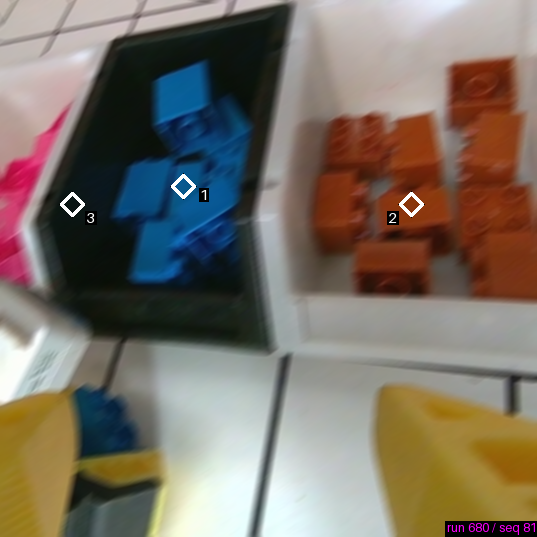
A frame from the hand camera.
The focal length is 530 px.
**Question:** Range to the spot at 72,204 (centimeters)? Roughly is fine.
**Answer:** approximately 28 cm

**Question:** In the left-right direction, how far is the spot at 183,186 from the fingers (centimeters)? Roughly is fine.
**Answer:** left by 2 cm

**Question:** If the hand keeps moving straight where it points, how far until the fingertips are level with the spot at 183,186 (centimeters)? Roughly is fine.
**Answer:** approximately 21 cm

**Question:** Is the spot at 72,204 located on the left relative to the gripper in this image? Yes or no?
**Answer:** yes

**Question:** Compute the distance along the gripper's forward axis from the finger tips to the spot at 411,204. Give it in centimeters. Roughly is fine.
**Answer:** approximately 15 cm

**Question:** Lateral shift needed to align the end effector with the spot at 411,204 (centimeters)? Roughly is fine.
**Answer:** right by 9 cm

